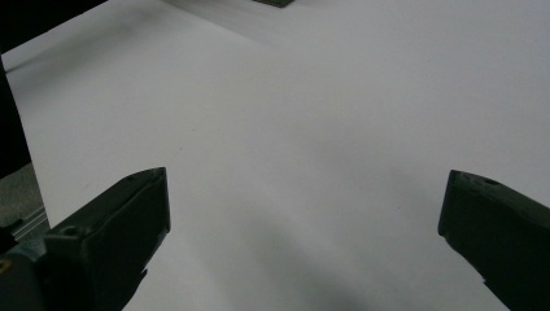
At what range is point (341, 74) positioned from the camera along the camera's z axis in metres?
0.213

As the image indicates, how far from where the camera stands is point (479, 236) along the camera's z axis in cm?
7.4

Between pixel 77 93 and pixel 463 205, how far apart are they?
0.361m

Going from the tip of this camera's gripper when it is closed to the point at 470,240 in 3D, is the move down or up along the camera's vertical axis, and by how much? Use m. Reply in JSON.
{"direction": "down", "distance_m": 0.017}

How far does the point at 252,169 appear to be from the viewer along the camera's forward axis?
0.597 feet

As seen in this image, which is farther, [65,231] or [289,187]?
[289,187]

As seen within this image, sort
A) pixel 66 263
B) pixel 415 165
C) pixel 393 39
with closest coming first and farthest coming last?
pixel 66 263 → pixel 415 165 → pixel 393 39

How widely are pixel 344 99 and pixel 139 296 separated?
0.570ft

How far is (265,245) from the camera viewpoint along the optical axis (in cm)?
14.9

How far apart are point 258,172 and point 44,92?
1.024 ft

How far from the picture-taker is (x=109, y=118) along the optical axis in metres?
0.261

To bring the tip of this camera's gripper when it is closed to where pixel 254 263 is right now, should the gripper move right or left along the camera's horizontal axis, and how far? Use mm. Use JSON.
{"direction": "left", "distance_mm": 19}

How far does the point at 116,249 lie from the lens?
0.204ft

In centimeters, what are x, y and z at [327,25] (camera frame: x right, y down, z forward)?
(4.9, -12.0, 25.9)

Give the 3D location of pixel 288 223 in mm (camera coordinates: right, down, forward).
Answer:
(8, 37, 153)

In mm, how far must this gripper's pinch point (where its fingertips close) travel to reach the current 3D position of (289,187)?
55

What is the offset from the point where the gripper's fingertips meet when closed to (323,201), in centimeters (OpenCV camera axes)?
(1.8, 1.9, 4.3)

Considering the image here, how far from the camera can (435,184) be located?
5.67 inches

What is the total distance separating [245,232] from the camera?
0.513ft

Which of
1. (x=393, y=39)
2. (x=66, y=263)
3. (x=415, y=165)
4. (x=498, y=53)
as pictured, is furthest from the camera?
(x=393, y=39)

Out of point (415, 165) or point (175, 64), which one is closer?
point (415, 165)

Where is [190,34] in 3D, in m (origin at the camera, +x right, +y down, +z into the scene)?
(-0.097, -0.139, 0.321)

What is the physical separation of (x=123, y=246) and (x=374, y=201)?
120 mm

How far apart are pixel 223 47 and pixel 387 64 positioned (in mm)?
160

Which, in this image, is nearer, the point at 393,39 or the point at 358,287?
the point at 358,287

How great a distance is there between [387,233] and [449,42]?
0.155 meters

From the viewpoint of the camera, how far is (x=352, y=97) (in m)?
0.196
